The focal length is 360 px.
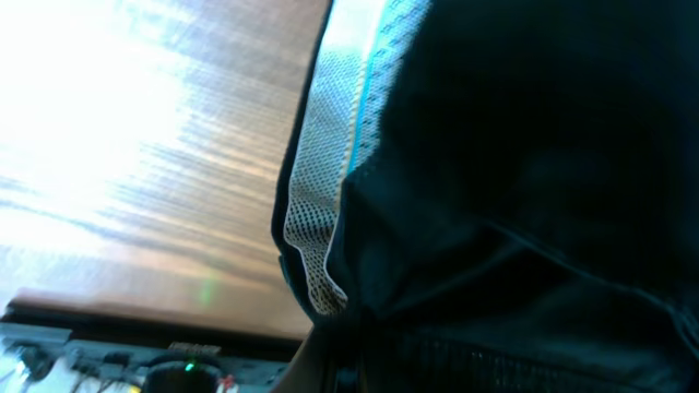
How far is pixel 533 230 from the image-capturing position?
0.720 feet

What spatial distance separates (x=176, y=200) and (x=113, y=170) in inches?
1.51

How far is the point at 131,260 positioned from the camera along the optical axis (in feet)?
0.865

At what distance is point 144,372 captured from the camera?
32.3cm

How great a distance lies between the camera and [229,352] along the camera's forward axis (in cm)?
33.0

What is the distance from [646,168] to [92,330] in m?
0.424

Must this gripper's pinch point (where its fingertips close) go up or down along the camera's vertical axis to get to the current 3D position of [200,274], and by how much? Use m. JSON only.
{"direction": "down", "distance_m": 0.028}

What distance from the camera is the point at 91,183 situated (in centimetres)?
21.1

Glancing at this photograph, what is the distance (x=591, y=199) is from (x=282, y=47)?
202mm

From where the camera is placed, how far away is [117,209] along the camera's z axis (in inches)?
8.92

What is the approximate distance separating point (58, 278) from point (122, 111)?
7.02 inches

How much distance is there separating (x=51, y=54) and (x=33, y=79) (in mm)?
18

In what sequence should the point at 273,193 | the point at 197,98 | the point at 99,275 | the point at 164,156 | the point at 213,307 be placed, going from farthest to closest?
the point at 213,307, the point at 99,275, the point at 273,193, the point at 164,156, the point at 197,98

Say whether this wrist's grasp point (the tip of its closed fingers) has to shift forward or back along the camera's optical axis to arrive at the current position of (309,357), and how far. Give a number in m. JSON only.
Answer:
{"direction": "back", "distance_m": 0.030}

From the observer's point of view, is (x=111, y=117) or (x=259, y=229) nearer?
(x=111, y=117)

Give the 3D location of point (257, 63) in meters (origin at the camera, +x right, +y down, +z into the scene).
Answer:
(-0.045, -0.064, 0.170)

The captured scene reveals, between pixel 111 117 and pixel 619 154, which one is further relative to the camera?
pixel 619 154

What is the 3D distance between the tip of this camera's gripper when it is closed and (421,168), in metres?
0.120

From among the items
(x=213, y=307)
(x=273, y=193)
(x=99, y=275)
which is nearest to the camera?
(x=273, y=193)

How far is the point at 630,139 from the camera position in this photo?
0.660ft

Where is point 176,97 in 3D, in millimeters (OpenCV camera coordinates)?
(-88, -50, 178)

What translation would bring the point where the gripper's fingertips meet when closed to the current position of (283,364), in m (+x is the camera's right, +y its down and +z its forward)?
(-0.065, 0.130, 0.252)

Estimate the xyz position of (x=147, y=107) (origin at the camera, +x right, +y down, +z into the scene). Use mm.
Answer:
(-104, -46, 180)

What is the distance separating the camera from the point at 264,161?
211 mm

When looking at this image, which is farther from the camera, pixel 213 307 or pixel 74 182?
pixel 213 307

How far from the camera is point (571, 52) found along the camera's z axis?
0.567ft
